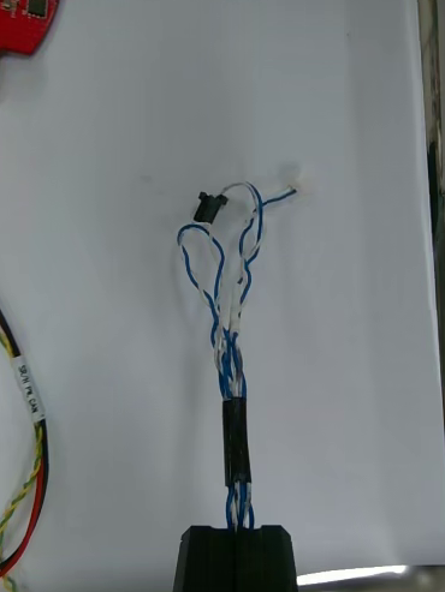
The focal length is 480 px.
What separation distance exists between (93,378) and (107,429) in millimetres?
20

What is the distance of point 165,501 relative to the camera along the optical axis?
0.18 meters

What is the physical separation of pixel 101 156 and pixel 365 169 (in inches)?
3.57

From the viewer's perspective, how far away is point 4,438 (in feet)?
0.56

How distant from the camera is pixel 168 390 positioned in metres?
0.17

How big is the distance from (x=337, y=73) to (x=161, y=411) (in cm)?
13.3

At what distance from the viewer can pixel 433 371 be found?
0.18 metres

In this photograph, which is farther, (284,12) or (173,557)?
(173,557)

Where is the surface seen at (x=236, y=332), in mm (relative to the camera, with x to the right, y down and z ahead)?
(5, 13, 170)

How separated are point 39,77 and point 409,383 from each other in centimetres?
16.8

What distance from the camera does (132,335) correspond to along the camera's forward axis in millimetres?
168

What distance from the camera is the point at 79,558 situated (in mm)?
178

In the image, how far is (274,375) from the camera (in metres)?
0.17

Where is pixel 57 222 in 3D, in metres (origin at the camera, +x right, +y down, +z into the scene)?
(-0.056, -0.025, 0.163)

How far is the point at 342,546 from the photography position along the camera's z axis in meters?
0.18

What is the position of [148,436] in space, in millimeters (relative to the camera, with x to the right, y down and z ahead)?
(-27, 52, 173)

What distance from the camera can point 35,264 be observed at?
16.4cm

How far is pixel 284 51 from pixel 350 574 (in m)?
0.20

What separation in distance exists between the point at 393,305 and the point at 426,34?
9.4 cm
